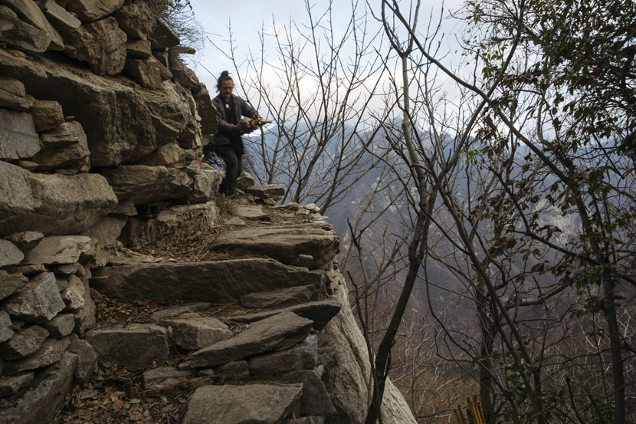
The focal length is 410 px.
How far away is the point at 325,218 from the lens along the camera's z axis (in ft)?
19.7

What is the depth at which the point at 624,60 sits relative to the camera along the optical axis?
9.69 ft

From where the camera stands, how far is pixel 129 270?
322 cm

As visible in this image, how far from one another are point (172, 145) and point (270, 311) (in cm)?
217

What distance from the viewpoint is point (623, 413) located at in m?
3.06

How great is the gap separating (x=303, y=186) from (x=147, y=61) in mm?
5849

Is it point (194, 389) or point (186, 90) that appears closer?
point (194, 389)

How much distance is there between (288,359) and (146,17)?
333 cm

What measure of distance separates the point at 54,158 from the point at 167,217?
4.73 feet

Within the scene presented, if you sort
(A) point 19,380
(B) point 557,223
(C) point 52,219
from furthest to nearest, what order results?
(B) point 557,223
(C) point 52,219
(A) point 19,380

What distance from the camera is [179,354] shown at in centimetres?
267

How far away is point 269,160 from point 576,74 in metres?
8.37

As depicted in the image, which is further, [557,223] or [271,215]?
[557,223]

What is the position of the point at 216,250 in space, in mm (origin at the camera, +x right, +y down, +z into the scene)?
(-963, 364, 3938)

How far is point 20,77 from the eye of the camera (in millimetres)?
2570

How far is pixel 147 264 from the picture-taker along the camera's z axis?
329 cm

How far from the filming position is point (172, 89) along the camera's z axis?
13.9 ft

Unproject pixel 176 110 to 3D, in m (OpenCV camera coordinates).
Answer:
(-1.33, -0.96, 3.90)

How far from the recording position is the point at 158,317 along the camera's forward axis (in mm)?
2967

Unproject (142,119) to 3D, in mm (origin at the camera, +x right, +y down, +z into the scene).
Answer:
(-1510, -793, 3578)

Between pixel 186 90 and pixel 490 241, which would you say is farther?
pixel 186 90

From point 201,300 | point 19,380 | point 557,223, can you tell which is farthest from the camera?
point 557,223

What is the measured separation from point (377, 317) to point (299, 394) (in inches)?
676
